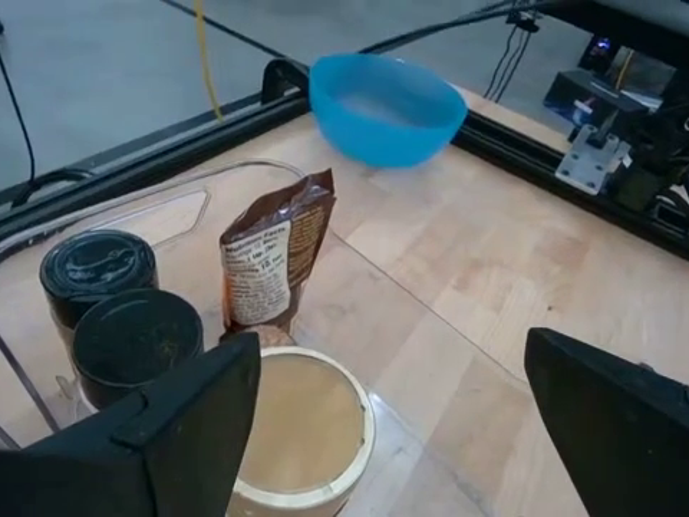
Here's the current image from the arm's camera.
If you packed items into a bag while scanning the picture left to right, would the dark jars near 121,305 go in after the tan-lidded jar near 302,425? no
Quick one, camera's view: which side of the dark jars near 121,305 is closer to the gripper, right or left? right
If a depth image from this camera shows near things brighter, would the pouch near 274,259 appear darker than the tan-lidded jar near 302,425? yes
